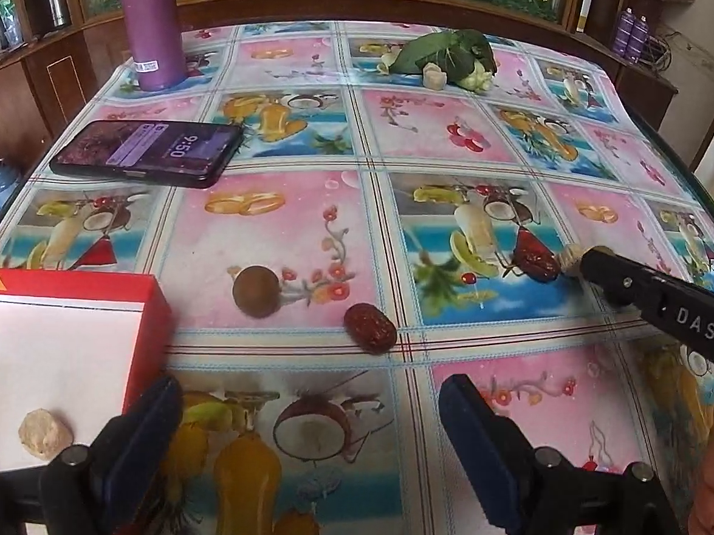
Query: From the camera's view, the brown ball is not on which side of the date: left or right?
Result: right
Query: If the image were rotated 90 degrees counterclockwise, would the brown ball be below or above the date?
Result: below
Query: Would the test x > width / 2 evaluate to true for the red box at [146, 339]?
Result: no
